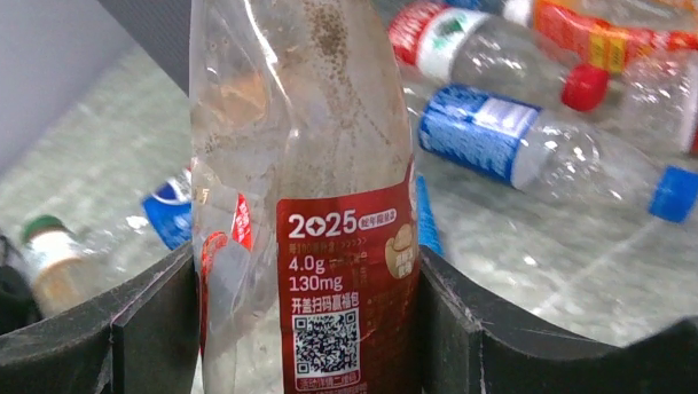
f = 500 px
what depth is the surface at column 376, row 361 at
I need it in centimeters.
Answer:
10.1 cm
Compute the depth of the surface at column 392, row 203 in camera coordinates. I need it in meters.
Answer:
0.100 m
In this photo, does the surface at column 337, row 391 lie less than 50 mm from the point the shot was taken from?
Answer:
No
